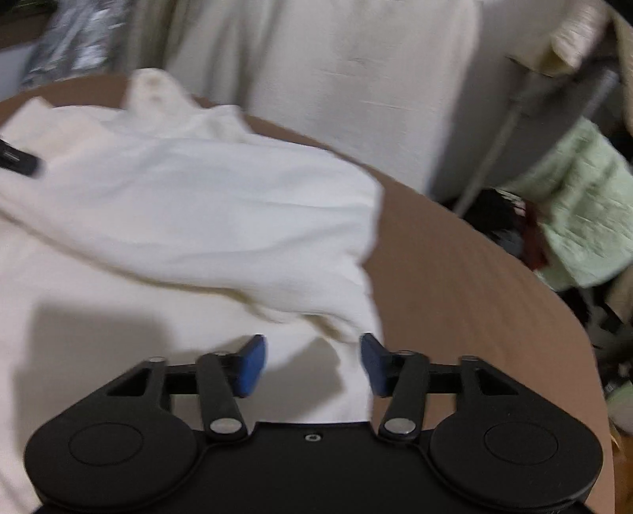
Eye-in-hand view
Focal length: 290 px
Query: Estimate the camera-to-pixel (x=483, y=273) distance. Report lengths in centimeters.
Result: 33.1 centimeters
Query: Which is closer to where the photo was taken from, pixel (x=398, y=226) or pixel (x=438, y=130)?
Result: pixel (x=398, y=226)
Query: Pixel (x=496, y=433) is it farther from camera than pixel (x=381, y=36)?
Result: no
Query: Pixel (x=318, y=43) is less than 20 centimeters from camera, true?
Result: no
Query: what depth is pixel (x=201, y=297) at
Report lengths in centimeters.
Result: 14.9 centimeters
